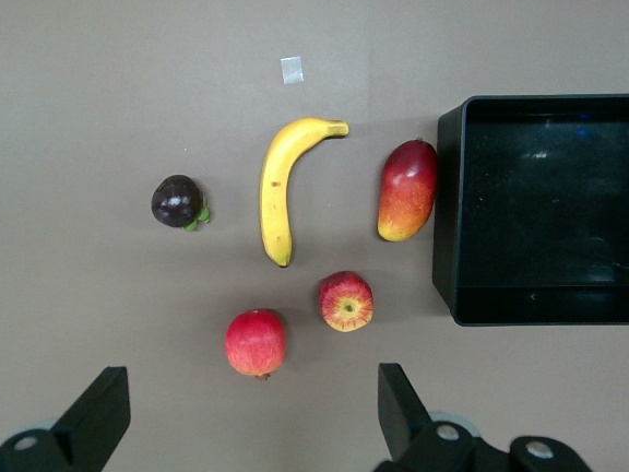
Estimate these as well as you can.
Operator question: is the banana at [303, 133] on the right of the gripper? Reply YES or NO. YES
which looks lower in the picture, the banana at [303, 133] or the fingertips the fingertips
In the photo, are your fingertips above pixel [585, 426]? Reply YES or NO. YES
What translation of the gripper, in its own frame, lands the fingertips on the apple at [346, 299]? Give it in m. right by 0.083 m, down by 0.065 m, forward by 0.321 m
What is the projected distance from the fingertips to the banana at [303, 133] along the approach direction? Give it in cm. approx. 33.6 cm
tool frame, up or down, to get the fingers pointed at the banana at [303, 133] up
